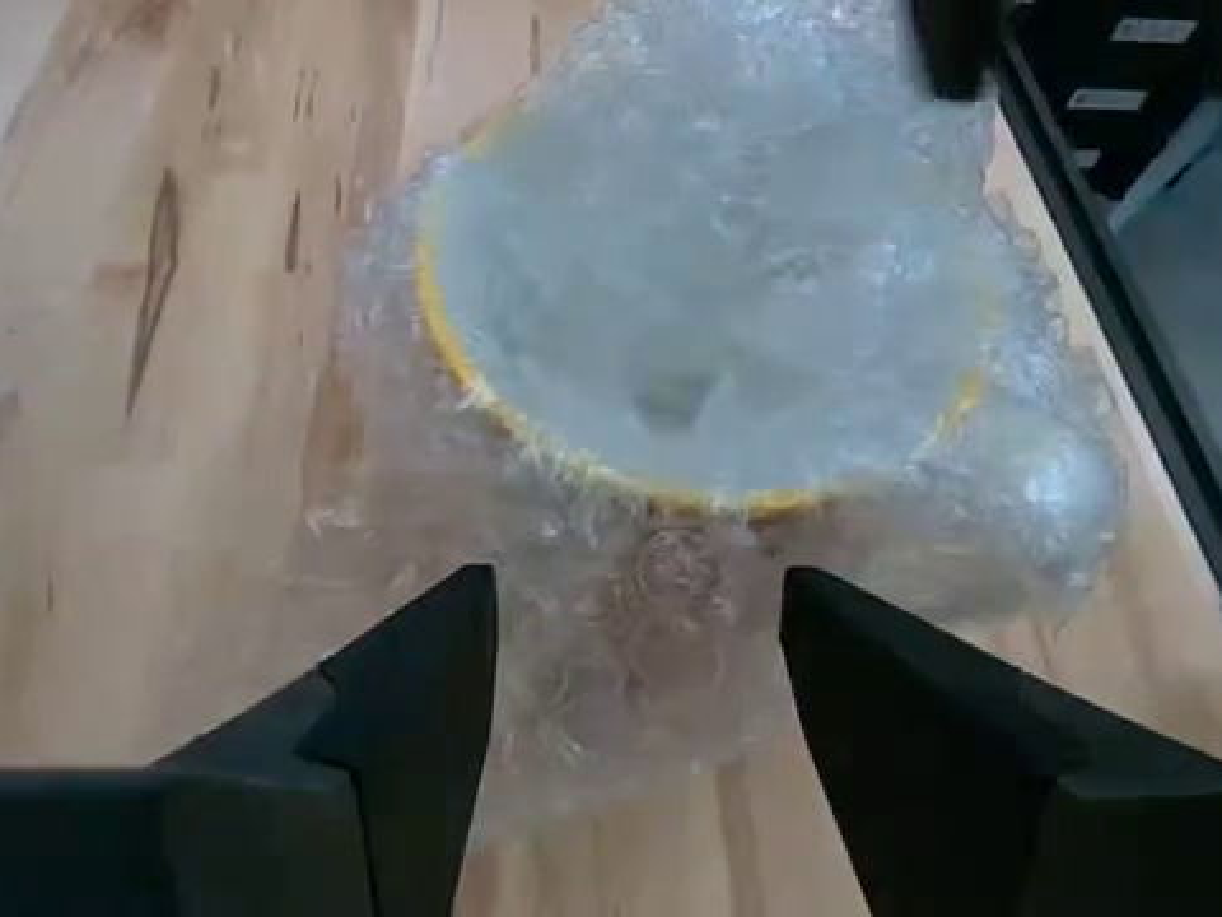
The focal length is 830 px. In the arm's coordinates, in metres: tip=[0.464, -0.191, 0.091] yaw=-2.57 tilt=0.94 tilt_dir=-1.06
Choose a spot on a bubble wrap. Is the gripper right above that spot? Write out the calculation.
Bubble wrap: pixel (711, 373)
Spot straight below the gripper: (650, 616)
Gap right in the image ≈ 0.008 m
Gap up in the image ≈ 0.031 m
Image right, in the arm's axes = (cos(yaw), sin(yaw)) = (cos(-2.57), sin(-2.57)) = (-0.841, -0.541)
Image up, in the arm's axes = (-sin(yaw), cos(yaw)) = (0.541, -0.841)
Move = gap right × image right + gap up × image up = 0.008 × (-0.841, -0.541) + 0.031 × (0.541, -0.841) = (0.010, -0.030) m
Goal = tip + move = (0.464, -0.191) + (0.010, -0.030) = (0.474, -0.221) m
Distance to move = √(0.010² + (-0.030)²) = 0.032 m
Lined up (within 0.02 m)? 0.032 ≥ 0.02, so no
